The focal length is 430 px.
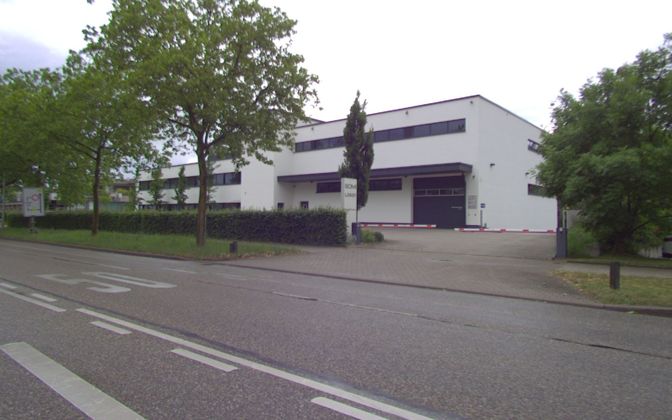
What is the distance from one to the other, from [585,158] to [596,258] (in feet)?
11.3

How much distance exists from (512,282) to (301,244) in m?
11.7

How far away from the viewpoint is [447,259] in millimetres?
15287

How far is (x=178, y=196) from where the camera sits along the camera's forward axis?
2014 inches

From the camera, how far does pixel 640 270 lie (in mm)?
12336

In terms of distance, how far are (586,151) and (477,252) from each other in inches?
209

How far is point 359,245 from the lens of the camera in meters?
20.1

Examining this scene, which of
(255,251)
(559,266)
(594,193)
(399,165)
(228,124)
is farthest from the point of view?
(399,165)

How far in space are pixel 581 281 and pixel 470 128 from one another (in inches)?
869

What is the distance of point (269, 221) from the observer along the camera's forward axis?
2234cm

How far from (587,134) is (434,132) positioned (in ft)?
59.7

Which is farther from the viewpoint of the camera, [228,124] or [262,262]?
[228,124]

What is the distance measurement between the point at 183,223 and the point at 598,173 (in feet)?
72.9

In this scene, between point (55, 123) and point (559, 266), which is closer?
point (559, 266)

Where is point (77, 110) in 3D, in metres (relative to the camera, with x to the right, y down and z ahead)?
(-12.57, -4.70, 20.59)

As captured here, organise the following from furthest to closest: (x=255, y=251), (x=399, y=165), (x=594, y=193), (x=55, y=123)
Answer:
(x=399, y=165) → (x=55, y=123) → (x=255, y=251) → (x=594, y=193)

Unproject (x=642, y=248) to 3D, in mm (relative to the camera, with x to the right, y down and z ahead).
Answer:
(12532, 1502, 18241)

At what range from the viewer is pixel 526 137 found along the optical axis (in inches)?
1510

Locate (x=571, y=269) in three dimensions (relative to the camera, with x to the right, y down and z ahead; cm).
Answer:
(659, 161, 1242)

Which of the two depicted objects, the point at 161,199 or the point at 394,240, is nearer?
the point at 394,240

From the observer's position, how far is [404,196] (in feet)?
111

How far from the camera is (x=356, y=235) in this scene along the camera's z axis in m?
20.0

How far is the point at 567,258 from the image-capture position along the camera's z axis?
14.8m
